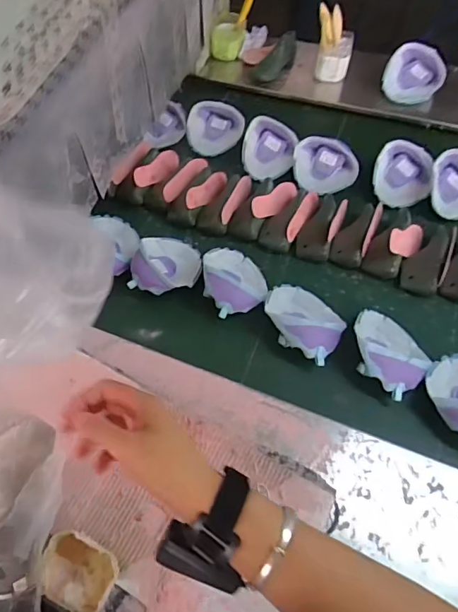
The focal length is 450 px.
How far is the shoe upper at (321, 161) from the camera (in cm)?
98.3
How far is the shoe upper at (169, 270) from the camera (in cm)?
87.6
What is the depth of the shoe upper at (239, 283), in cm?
84.5
